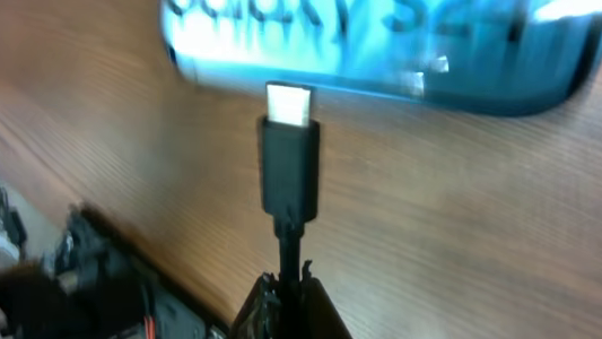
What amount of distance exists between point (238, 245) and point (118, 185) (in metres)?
0.19

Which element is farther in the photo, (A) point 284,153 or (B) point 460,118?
(B) point 460,118

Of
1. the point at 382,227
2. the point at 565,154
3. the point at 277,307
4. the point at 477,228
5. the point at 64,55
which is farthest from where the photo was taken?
the point at 64,55

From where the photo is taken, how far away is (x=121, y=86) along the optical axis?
43.3cm

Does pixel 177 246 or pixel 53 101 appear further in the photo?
pixel 53 101

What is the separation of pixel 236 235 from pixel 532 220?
25.3 centimetres

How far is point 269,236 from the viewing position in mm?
349

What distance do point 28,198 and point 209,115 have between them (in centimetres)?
36.9

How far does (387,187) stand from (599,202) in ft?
0.45

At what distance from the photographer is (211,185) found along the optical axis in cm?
37.7

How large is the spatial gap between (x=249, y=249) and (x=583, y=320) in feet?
0.87

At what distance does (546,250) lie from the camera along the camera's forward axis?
0.825 ft

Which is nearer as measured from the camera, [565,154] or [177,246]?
[565,154]

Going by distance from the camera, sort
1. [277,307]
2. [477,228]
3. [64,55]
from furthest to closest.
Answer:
[64,55]
[477,228]
[277,307]

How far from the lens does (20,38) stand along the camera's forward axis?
1.732 feet

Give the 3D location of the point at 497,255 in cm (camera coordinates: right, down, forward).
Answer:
(14.1, 6.2, 26.4)

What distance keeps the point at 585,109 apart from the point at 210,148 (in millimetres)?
311

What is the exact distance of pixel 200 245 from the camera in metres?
0.39

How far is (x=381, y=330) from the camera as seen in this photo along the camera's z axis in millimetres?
306

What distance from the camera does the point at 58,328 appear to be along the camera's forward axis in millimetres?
277

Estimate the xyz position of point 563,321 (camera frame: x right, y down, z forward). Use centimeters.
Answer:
(17.7, 10.3, 24.9)

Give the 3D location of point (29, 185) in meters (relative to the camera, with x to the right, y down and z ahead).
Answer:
(-0.404, 0.024, 0.538)

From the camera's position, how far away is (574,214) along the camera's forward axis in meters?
0.24
